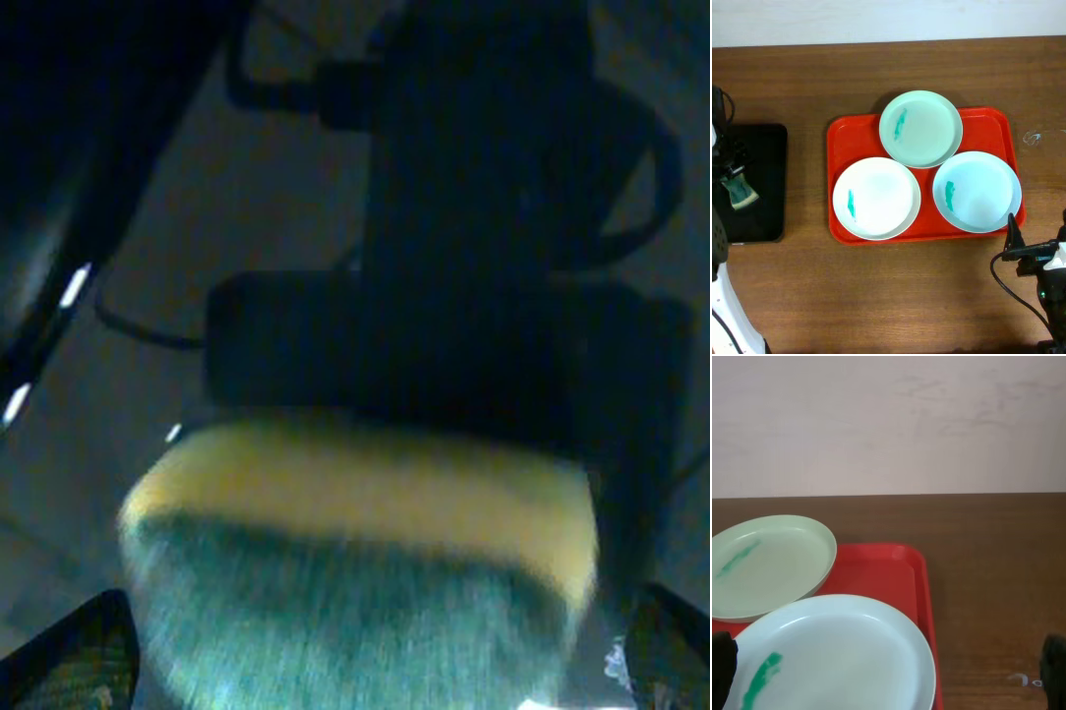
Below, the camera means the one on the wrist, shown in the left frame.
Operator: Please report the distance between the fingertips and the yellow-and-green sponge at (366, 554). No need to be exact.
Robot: 2 cm.
